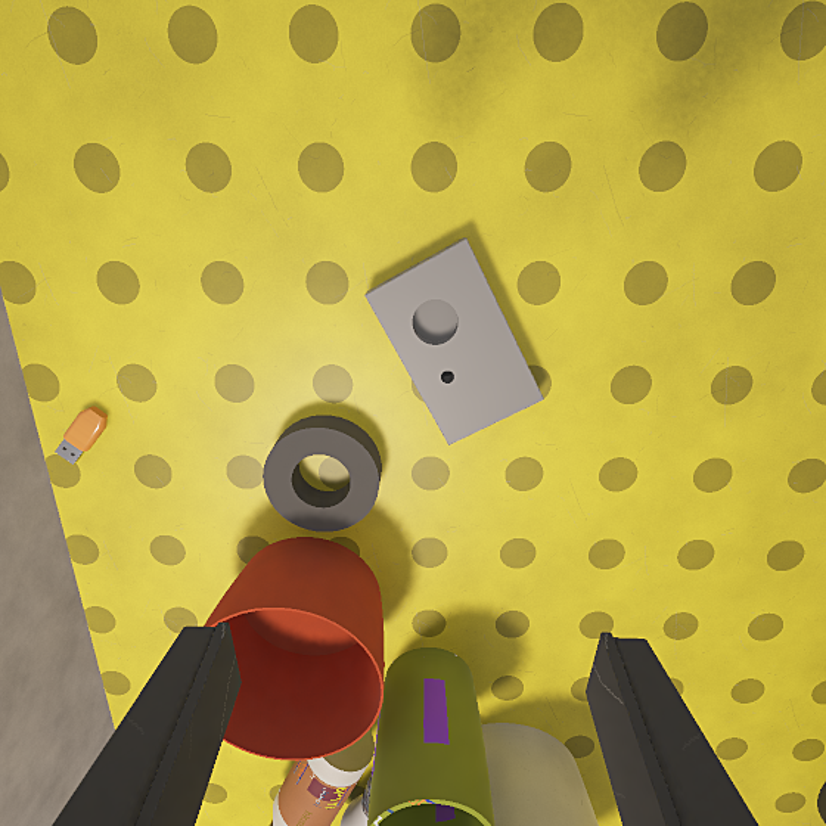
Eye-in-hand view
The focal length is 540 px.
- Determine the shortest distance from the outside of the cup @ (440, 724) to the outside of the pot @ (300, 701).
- 0.018 m
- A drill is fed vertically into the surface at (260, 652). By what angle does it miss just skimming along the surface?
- 8 degrees
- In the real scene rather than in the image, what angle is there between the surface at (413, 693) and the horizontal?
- 88 degrees
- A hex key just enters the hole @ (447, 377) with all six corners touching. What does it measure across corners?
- 0.007 m
